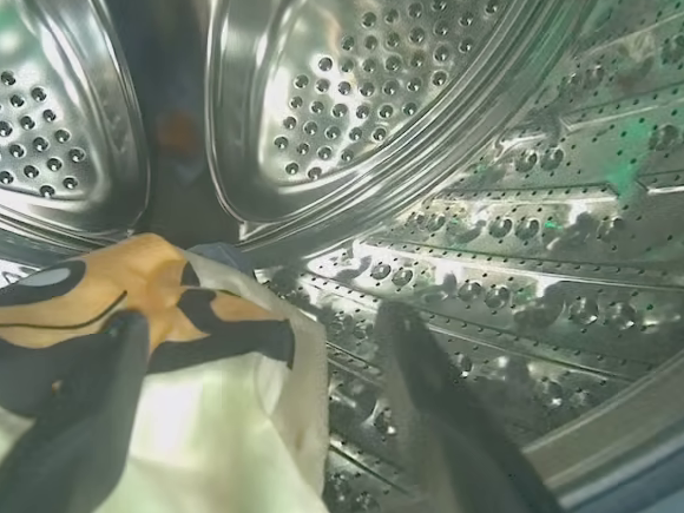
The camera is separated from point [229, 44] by 31.2 cm.
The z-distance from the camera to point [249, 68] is 32.3 cm.
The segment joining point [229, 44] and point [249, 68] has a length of 1.8 cm.
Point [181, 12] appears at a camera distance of 29.6 cm.
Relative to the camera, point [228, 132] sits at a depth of 33.8 cm.
